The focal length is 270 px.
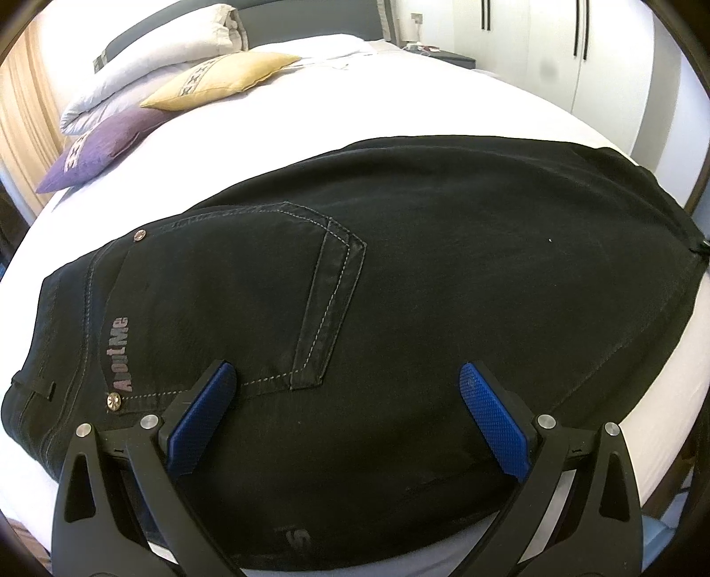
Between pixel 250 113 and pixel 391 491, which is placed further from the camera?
pixel 250 113

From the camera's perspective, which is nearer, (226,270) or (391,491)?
(391,491)

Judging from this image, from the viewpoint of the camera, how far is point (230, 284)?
14.4 centimetres

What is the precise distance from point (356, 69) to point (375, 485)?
3.253ft

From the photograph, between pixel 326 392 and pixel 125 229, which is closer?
pixel 326 392

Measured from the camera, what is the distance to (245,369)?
0.12m

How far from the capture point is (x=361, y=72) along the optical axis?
2.044 feet

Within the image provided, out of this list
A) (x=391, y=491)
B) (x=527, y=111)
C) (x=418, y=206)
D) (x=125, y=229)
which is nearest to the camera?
(x=391, y=491)

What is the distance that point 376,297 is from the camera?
0.14m

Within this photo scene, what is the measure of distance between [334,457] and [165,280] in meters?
0.14

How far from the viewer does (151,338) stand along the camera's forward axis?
0.402ft

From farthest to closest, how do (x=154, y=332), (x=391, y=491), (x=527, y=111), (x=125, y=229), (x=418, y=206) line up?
(x=527, y=111)
(x=125, y=229)
(x=418, y=206)
(x=154, y=332)
(x=391, y=491)

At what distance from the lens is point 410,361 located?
12.1 centimetres

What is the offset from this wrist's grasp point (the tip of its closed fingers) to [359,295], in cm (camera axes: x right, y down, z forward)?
(0.6, -3.3, 1.0)

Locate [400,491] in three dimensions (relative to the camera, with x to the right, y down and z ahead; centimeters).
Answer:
(2.2, 8.3, 9.0)

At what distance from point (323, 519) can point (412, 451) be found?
49mm

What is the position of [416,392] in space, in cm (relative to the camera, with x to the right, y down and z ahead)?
(3.0, 4.4, 11.3)

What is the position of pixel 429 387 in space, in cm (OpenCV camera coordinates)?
(3.6, 4.2, 11.4)

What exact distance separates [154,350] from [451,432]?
153mm

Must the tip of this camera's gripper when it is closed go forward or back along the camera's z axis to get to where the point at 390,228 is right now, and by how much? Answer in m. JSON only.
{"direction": "forward", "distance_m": 0.033}

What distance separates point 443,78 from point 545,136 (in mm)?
403

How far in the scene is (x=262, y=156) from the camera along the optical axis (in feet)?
0.99

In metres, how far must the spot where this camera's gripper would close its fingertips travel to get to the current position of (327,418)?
0.03

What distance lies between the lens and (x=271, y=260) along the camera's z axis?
0.497ft

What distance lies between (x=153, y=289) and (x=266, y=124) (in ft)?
1.20

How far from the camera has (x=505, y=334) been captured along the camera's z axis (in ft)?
0.41

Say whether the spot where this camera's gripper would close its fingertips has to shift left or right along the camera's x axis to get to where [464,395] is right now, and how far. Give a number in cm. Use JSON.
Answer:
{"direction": "right", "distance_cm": 5.2}
